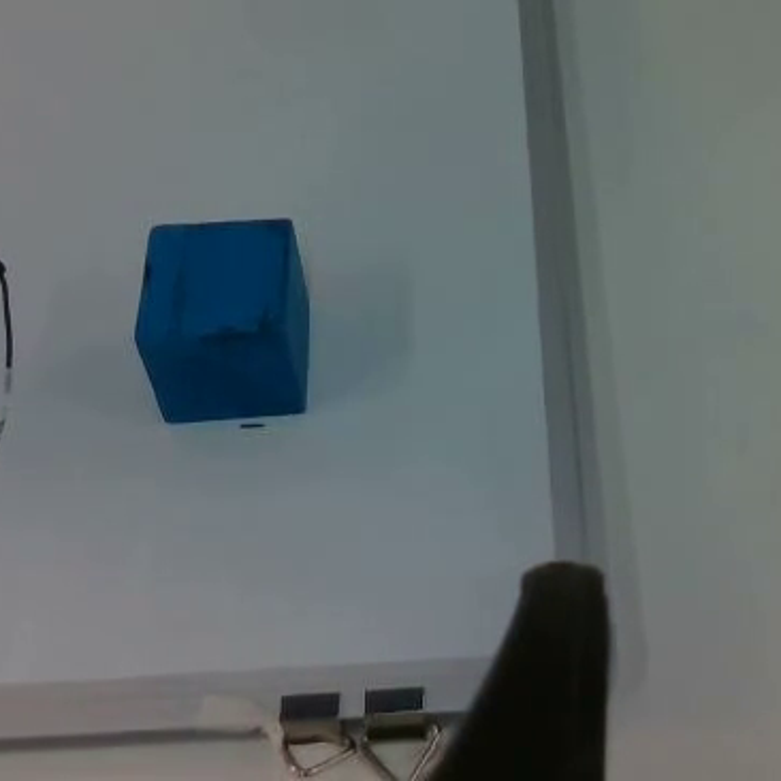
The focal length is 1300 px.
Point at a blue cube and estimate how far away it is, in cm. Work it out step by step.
Position in the image: (220, 333)
Edge pixels: (217, 222), (226, 418)
Size in pixels = √((226 - 217)² + (418 - 222)²) = 196 px
Real size ≈ 6.7 cm
Depth = focal length · real size / size in pixels = 1300 · 6.7 / 196 = 44.4 cm
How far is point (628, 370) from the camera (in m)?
0.47
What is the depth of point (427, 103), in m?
0.56
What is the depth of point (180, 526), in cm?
42.8
